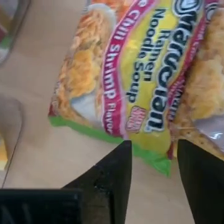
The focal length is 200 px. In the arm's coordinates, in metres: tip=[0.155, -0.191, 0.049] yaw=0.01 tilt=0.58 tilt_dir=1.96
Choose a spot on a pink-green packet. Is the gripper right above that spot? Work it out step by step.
Pink-green packet: at (120, 68)
Where the gripper would land: (158, 148)
Error right in the picture ~ -0.024 m
Error up in the picture ~ 0.052 m
Picture right, in the arm's axes = (cos(yaw), sin(yaw)) = (cos(0.01), sin(0.01)) = (1.000, 0.010)
Picture up, in the arm's axes = (-sin(yaw), cos(yaw)) = (-0.010, 1.000)
Move = error right * picture right + error up * picture up = -0.024 * (1.000, 0.010) + 0.052 * (-0.010, 1.000) = (-0.025, 0.052) m
Target = tip + move = (0.155, -0.191) + (-0.025, 0.052) = (0.130, -0.139) m
Length of the move = sqrt((-0.025)**2 + 0.052**2) = 0.058 m
Lined up (within 0.02 m)? 0.058 >= 0.02, so no
